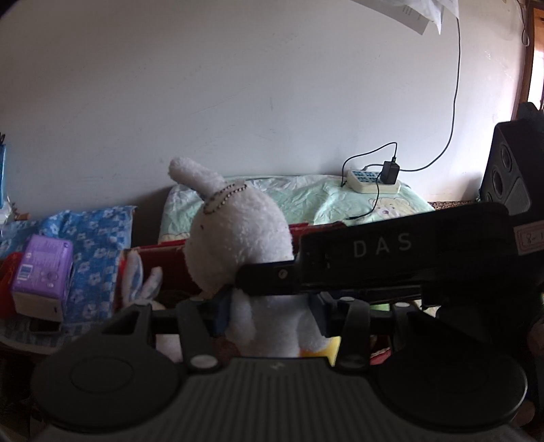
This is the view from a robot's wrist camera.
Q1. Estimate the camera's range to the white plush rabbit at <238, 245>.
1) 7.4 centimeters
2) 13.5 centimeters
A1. 2

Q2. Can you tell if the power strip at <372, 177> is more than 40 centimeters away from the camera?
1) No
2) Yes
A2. 2

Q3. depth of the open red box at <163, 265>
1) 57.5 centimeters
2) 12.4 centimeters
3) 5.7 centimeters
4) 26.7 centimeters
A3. 4

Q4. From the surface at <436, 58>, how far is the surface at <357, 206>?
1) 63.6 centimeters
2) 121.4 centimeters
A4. 1

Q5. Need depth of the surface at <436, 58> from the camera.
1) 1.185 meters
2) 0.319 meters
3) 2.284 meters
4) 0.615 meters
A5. 4

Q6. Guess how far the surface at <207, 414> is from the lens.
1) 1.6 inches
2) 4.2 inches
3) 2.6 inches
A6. 1

